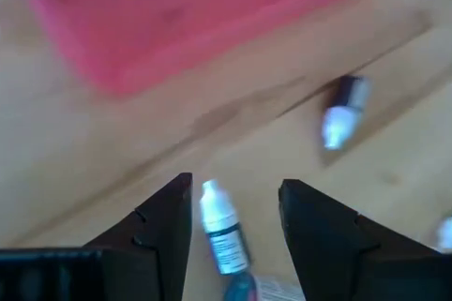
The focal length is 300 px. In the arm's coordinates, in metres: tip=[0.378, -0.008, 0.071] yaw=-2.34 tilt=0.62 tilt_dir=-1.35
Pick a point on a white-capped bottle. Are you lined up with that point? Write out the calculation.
White-capped bottle: at (223, 231)
Spot straight below the gripper: (187, 187)
Offset right in the image: about 0.014 m
Offset up in the image: about -0.022 m
Image right, in the arm's axes = (cos(yaw), sin(yaw)) = (cos(-2.34), sin(-2.34)) = (-0.696, -0.718)
Image up, in the arm's axes = (-sin(yaw), cos(yaw)) = (0.718, -0.696)
Move = offset right * image right + offset up * image up = 0.014 * (-0.696, -0.718) + (-0.022) * (0.718, -0.696) = (-0.026, 0.005) m
Goal = tip + move = (0.378, -0.008) + (-0.026, 0.005) = (0.352, -0.003) m
Length of the move = sqrt((-0.026)^2 + 0.005^2) = 0.026 m
Lined up (within 0.02 m)? 0.026 >= 0.02, so no
